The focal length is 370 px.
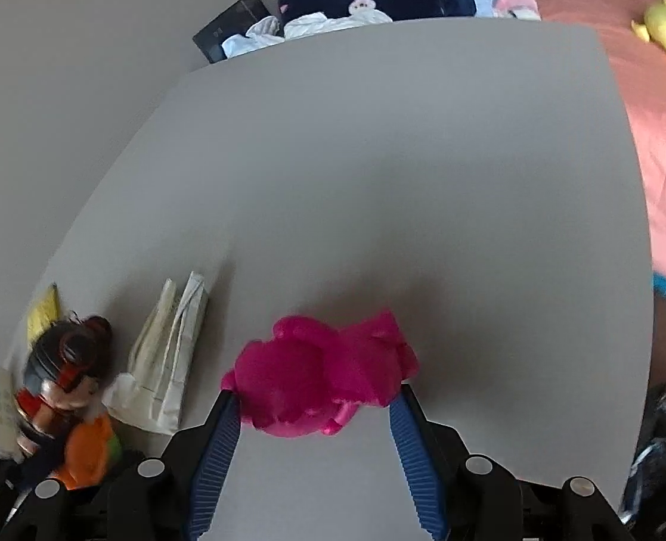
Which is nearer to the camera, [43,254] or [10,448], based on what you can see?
[10,448]

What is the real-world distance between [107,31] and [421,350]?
0.490 m

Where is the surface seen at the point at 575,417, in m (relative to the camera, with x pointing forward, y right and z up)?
(0.102, 0.087, -0.049)

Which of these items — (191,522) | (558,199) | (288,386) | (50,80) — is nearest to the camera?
(191,522)

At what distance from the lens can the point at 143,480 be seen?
6.3 cm

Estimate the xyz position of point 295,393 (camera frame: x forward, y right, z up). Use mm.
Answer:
(106, -11, -37)

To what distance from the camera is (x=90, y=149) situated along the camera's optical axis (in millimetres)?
350

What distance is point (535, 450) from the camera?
103 mm

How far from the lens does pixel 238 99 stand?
1.036ft

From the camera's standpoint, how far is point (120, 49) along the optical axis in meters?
0.346

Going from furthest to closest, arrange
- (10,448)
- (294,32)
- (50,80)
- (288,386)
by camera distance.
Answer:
(294,32)
(50,80)
(10,448)
(288,386)

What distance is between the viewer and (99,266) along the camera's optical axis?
27.0 cm

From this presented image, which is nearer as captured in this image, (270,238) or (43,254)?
(270,238)

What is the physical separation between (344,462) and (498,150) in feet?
0.543

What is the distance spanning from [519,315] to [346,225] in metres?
0.094

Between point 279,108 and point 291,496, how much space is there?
26.6cm

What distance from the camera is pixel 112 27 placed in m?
0.324

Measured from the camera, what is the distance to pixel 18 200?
0.929 ft

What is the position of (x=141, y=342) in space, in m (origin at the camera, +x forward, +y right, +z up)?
(0.162, -0.095, -0.034)

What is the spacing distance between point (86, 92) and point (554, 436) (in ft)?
1.664

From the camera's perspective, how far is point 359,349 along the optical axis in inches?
4.37

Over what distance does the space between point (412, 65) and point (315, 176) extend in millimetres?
123

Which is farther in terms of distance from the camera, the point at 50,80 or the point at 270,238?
the point at 50,80
